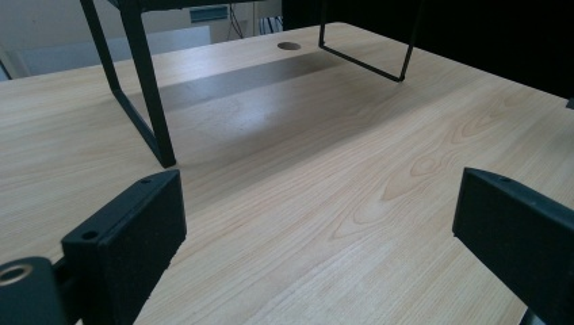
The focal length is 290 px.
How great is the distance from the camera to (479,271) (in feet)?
0.891

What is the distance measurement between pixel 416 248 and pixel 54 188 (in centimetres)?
37.8

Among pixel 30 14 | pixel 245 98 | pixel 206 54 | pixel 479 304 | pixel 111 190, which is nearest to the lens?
pixel 479 304

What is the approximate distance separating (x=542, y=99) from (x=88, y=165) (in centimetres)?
79.9

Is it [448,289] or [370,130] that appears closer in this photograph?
[448,289]

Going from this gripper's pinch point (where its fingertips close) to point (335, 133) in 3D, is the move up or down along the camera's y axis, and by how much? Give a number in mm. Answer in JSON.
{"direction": "up", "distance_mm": 51}

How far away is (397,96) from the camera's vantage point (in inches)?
21.69

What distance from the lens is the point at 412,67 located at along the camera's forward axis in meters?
0.678

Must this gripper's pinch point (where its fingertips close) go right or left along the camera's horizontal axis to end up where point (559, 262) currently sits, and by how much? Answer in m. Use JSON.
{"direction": "right", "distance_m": 0.051}

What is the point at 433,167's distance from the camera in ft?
1.280

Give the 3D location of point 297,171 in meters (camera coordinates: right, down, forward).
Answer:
(0.012, 0.010, 0.362)

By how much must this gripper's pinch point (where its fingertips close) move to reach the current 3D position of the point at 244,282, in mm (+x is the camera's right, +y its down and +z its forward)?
(-46, 93, 133)

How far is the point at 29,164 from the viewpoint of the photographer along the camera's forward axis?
1.100ft

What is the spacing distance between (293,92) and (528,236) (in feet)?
1.575

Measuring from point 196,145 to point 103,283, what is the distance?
13.54 inches

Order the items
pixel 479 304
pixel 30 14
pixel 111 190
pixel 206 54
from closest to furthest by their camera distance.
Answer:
pixel 479 304, pixel 111 190, pixel 206 54, pixel 30 14

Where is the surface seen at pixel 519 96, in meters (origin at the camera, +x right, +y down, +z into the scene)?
(0.473, -0.135, 0.594)

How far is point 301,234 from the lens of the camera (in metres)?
0.289

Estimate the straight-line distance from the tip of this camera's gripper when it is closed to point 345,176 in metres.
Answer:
0.256

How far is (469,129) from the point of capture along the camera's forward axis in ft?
1.563

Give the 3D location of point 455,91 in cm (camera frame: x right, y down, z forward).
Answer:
(33.9, -14.4, 58.9)

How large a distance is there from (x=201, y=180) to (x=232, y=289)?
138 millimetres

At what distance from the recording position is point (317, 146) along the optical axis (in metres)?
0.406

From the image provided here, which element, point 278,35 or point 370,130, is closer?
point 370,130

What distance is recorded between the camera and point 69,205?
0.294 m

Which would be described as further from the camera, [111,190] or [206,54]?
[206,54]

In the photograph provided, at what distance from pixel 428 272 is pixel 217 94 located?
15.96 inches
